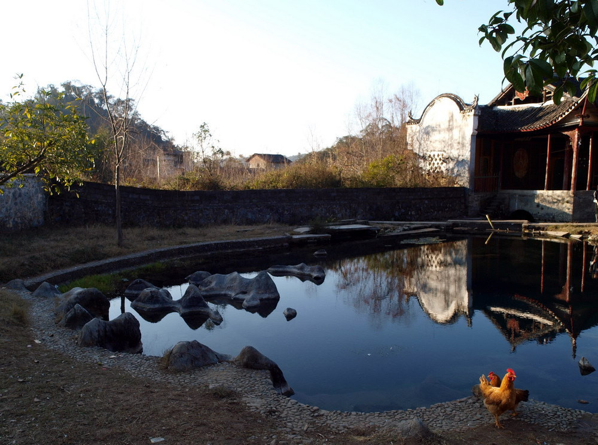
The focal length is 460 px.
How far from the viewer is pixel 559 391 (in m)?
4.69

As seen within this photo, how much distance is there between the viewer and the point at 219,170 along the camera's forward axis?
61.1ft

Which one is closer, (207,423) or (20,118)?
(207,423)

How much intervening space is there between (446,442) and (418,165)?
22.1 m

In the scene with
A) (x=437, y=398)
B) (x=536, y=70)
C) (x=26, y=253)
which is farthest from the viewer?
(x=26, y=253)

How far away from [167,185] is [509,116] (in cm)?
1575

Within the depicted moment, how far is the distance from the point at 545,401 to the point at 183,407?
3423 millimetres

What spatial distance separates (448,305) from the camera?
8.04 meters

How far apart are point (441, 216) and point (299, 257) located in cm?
1074

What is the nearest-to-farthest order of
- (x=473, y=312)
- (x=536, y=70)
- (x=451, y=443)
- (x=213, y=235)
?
(x=536, y=70) → (x=451, y=443) → (x=473, y=312) → (x=213, y=235)

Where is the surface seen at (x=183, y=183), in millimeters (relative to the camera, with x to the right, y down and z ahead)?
(-4178, -1414, 16609)

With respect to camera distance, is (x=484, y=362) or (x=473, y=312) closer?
(x=484, y=362)

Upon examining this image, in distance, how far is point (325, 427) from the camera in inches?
141

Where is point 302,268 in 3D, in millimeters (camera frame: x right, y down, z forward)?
(76, 1075, 10672)

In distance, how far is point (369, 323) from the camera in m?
7.11

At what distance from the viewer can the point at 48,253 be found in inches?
357

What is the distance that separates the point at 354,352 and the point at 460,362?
1.27 m

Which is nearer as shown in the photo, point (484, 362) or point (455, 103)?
point (484, 362)

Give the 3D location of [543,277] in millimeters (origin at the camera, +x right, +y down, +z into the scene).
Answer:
(5253, 1174, 9867)

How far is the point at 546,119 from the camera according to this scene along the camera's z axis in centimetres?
1886

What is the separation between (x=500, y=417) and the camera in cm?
382

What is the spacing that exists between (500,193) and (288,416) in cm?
2060

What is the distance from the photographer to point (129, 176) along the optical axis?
18.9m
